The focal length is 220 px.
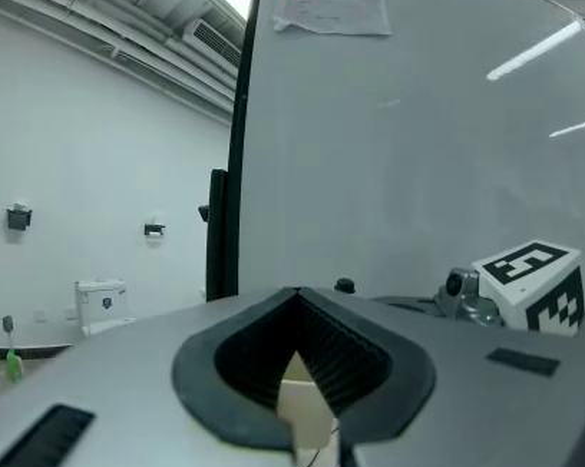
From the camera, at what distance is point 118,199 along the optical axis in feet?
5.066

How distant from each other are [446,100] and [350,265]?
0.885ft

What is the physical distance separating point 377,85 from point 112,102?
2.222 meters

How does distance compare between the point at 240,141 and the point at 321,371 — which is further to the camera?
the point at 240,141

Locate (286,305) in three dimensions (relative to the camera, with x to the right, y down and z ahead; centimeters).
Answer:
(-0.3, 3.5, 10.5)

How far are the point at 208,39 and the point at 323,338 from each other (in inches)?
87.97

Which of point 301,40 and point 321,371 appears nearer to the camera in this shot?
point 321,371

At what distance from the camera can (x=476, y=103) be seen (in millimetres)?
222

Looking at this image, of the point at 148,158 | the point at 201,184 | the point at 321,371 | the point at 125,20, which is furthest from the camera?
the point at 201,184

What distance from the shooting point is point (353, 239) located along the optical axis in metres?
0.255

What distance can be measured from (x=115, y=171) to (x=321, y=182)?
79.67 inches

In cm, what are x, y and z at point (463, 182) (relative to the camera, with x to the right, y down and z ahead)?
(22.5, -5.7, 23.3)

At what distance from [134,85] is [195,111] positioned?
2.503 ft

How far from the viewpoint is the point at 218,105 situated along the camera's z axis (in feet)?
7.030

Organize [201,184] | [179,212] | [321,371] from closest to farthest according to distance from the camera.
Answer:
[321,371], [179,212], [201,184]

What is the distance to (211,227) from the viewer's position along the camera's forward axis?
0.850 feet

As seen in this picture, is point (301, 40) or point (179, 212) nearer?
point (301, 40)

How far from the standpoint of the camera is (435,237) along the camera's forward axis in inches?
9.50

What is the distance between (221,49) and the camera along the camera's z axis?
4.868ft

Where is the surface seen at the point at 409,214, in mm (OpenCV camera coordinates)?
(142, -20, 245)

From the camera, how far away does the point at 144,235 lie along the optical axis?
176.9 centimetres

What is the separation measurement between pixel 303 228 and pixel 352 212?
0.202 feet

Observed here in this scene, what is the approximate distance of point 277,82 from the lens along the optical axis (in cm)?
26.1
